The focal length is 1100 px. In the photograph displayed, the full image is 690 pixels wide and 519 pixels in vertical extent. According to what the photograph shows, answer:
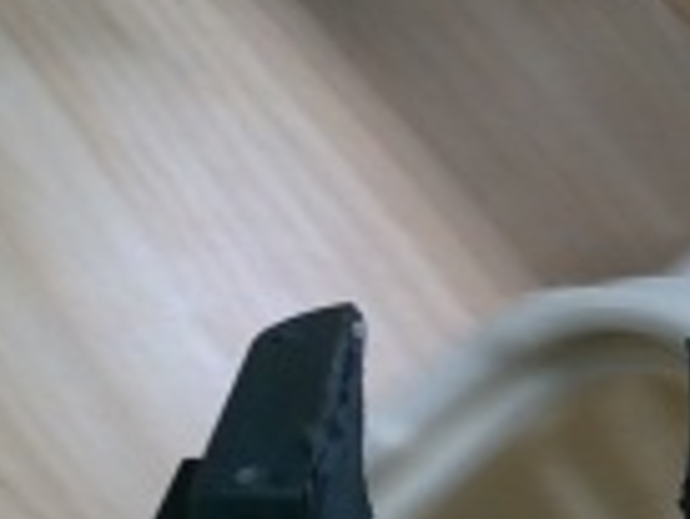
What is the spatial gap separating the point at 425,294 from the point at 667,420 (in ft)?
0.207

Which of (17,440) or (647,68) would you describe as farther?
(647,68)

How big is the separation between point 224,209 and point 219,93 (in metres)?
0.039

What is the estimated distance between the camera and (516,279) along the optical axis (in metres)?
0.264

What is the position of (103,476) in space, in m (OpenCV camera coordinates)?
(-0.049, 0.045, 0.228)

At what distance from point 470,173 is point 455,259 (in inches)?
1.10

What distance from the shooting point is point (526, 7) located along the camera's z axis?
0.322m

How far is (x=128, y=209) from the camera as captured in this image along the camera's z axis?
0.881ft

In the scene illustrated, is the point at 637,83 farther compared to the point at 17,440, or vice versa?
the point at 637,83

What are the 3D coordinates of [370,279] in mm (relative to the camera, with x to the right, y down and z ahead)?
(7, 5, 261)

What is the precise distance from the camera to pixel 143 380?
24.1 cm

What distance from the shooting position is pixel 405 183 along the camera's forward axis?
279 mm

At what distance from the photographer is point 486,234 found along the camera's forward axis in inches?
10.69

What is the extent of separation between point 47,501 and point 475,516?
0.087 m

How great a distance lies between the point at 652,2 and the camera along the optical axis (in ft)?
1.075

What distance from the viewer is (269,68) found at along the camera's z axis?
11.81 inches

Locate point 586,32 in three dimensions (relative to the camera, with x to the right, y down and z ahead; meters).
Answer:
(0.071, -0.065, 0.317)

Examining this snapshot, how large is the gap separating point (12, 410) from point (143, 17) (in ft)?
0.401

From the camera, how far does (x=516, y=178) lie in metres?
0.283

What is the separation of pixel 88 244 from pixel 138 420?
4.9 centimetres
